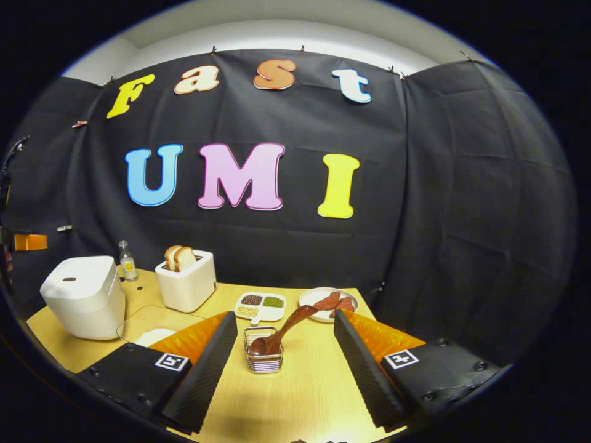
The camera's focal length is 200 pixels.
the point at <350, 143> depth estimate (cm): 78.0
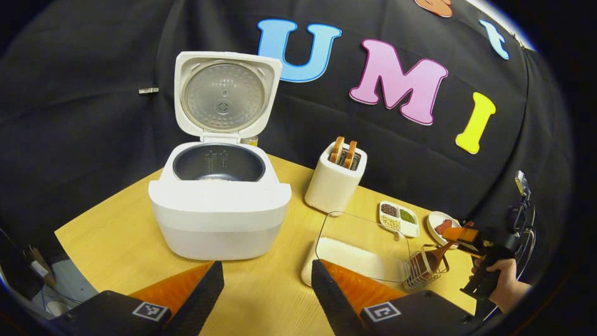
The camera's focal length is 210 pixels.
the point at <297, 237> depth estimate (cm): 47.5
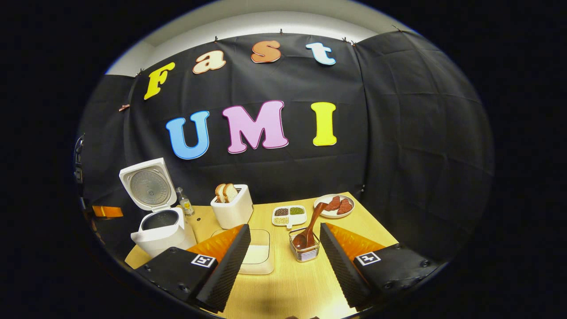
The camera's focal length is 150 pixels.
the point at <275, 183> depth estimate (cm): 83.8
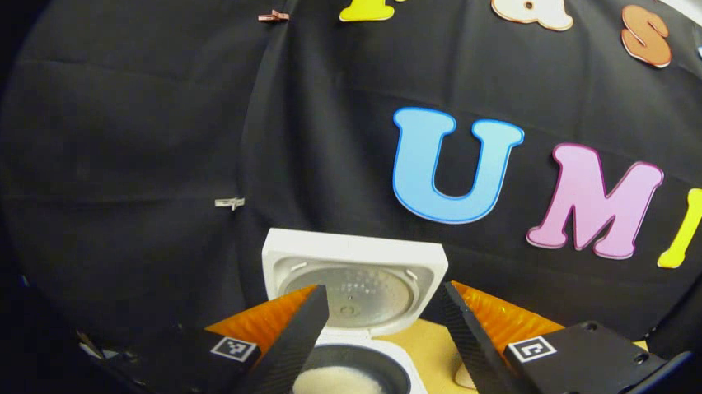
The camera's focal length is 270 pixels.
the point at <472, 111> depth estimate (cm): 54.9
